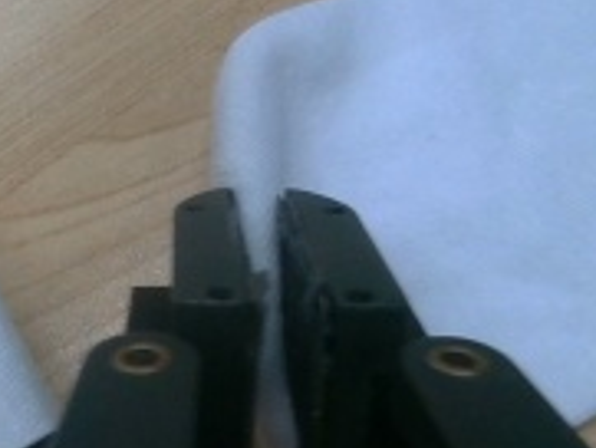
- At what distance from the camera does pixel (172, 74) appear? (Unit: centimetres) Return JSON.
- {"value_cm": 13.5}
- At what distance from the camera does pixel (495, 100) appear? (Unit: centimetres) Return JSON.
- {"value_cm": 11.9}
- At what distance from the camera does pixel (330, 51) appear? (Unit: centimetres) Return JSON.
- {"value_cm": 12.2}
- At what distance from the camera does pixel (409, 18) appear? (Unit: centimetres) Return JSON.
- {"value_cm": 13.0}
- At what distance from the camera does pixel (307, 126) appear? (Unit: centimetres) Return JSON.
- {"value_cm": 11.7}
